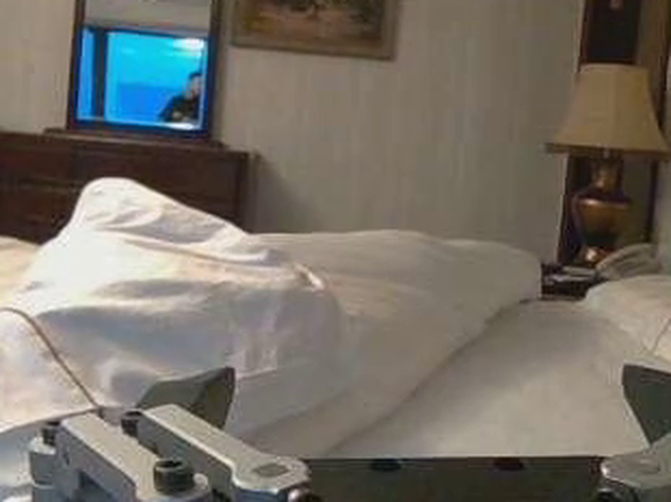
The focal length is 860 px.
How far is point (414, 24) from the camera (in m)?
4.26
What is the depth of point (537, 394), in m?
1.49
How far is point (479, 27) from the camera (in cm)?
428.4
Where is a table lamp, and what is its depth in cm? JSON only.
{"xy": [609, 124], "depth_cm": 289.1}
